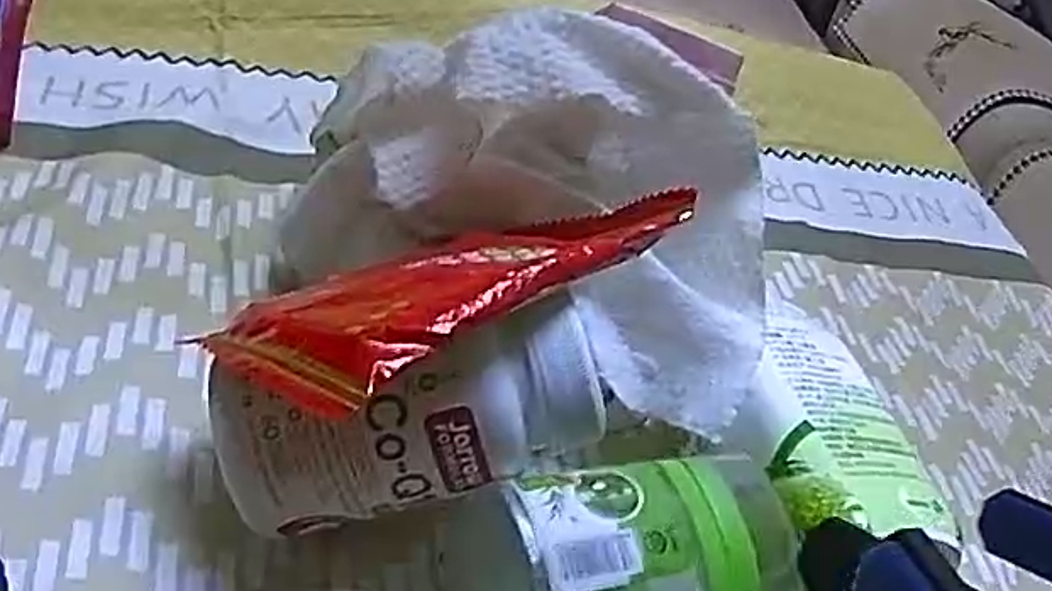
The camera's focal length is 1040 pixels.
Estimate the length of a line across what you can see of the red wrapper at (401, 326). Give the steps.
Real size ≈ 9.4 cm
Edge pixels: (245, 377), (648, 246)
Size in pixels = √((648 - 245)² + (377 - 246)²) = 424 px
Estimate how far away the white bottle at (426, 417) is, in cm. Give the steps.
Real size ≈ 8.2 cm
Edge pixels: (218, 454), (600, 387)
Size in pixels = √((600 - 218)² + (454 - 387)²) = 388 px
Depth = focal length · real size / size in pixels = 1040 · 8.2 / 388 = 22.0 cm
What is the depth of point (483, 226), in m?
0.281
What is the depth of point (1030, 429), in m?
0.359
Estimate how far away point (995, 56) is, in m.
1.625
